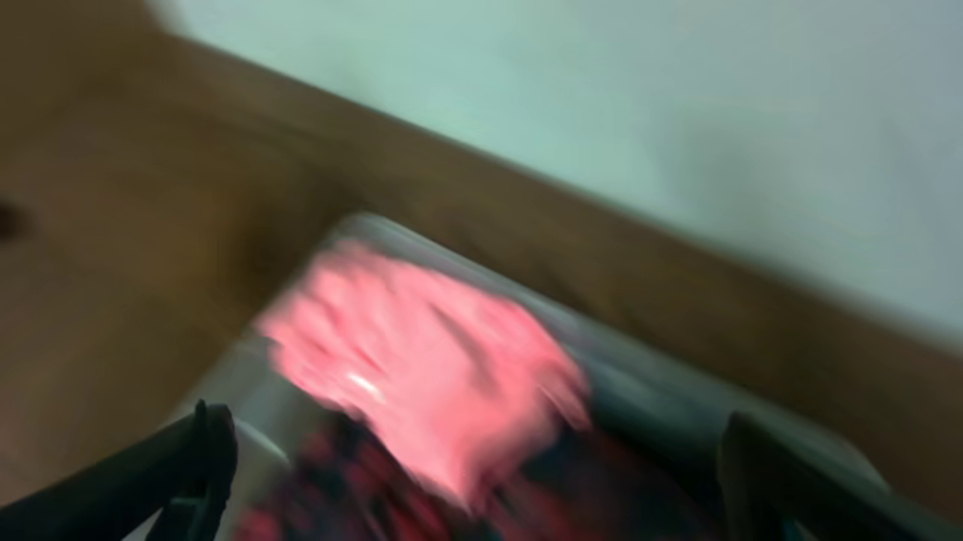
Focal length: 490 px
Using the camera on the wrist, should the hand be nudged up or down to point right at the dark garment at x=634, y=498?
down

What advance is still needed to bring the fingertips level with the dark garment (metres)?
0.148 m

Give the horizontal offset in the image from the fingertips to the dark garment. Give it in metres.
right 0.098 m

